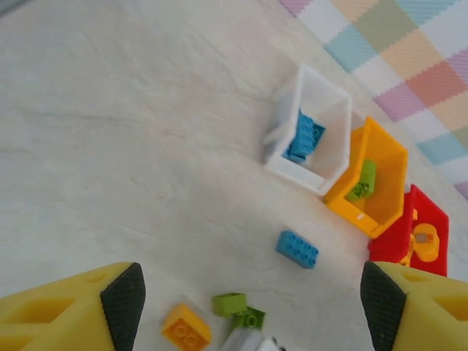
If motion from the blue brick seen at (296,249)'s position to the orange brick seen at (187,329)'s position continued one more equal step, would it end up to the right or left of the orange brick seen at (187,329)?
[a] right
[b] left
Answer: [b] left
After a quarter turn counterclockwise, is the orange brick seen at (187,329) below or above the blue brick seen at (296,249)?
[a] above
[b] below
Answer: [b] below
